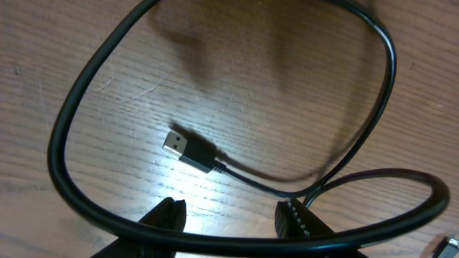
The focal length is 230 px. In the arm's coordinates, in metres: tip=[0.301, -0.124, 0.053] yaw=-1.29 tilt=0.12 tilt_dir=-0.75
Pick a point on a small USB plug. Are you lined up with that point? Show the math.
Small USB plug: at (195, 153)
Going straight down, the gripper lands at: (220, 143)
Offset right in the picture ≈ -0.016 m
Offset up in the picture ≈ -0.002 m
Picture right, in the arm's axes = (cos(yaw), sin(yaw)) = (cos(-1.29), sin(-1.29)) = (0.277, -0.961)
Picture up, in the arm's axes = (-sin(yaw), cos(yaw)) = (0.961, 0.277)
Move = offset right · picture right + offset up · picture up = -0.016 · (0.277, -0.961) + (-0.002) · (0.961, 0.277) = (-0.006, 0.015) m
Target = tip + move = (0.301, -0.124) + (-0.006, 0.015) = (0.295, -0.109) m
Distance to move = √((-0.006)² + 0.015²) = 0.016 m
Lined up (within 0.02 m)? 0.016 < 0.02, so yes
